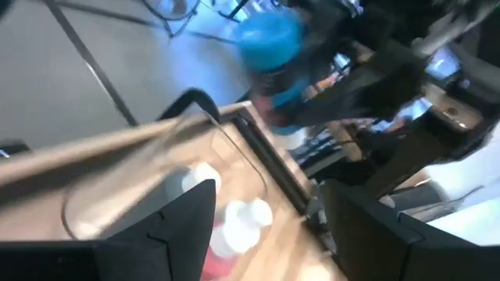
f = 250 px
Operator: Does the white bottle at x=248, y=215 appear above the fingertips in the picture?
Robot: no
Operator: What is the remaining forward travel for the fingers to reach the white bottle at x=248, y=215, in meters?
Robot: 0.105
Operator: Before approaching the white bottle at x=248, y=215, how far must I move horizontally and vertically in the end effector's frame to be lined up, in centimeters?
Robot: left 1.3, down 9.1
